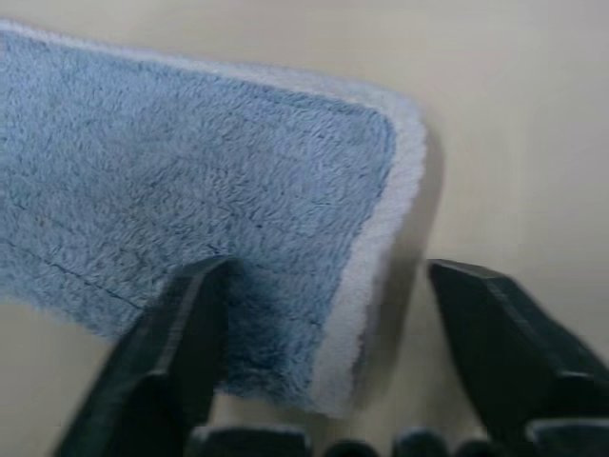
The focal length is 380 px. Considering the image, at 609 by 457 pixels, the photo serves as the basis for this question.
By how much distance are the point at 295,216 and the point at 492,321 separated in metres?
0.053

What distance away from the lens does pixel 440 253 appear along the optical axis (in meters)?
0.106

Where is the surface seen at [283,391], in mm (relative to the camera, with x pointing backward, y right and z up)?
(-86, -4, -38)

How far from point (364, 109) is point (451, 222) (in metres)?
0.042

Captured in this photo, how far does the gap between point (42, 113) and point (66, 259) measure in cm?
6.7

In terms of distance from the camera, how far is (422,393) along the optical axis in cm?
9.2

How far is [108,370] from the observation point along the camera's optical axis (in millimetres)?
58

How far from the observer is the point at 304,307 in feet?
0.298

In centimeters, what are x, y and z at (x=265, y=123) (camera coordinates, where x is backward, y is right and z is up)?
(-11.9, -1.1, 3.3)

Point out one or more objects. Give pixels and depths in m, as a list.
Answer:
- light blue terry-cloth towel [210, 201]: 0.109 m

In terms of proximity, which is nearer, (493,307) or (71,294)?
(493,307)

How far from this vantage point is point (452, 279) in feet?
0.282

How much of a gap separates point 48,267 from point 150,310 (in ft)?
0.217

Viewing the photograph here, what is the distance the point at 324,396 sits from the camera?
3.32 inches

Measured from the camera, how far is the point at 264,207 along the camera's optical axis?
0.345 feet

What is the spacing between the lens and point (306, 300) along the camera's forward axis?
9.1cm

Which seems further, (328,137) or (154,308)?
(328,137)

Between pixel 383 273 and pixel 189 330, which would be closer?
pixel 189 330
